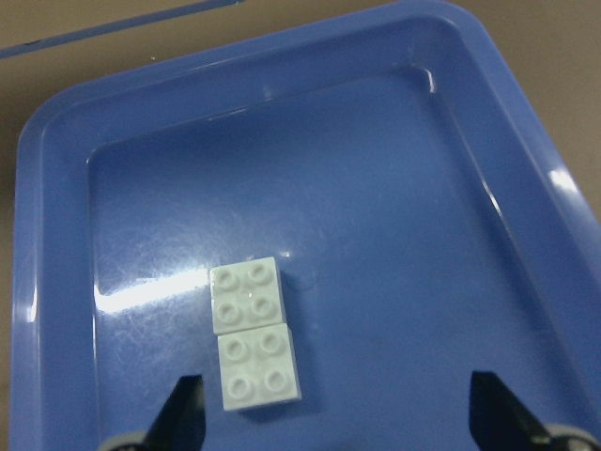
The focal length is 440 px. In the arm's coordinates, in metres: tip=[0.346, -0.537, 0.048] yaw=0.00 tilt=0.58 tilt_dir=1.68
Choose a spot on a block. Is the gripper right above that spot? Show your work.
Block: pixel (257, 362)
Where the gripper would land: (336, 394)
Error right in the image ~ -0.034 m
Error up in the image ~ 0.013 m
Image right, in the arm's axes = (cos(yaw), sin(yaw)) = (cos(0.00), sin(0.00)) = (1.000, 0.000)
Image up, in the arm's axes = (-sin(yaw), cos(yaw)) = (0.000, 1.000)
Move = error right * image right + error up * image up = -0.034 * (1.000, 0.000) + 0.013 * (0.000, 1.000) = (-0.034, 0.013) m
Target = tip + move = (0.346, -0.537) + (-0.034, 0.013) = (0.312, -0.524) m
Distance to move = sqrt((-0.034)**2 + 0.013**2) = 0.036 m
Lined up (within 0.02 m)? 0.036 >= 0.02, so no
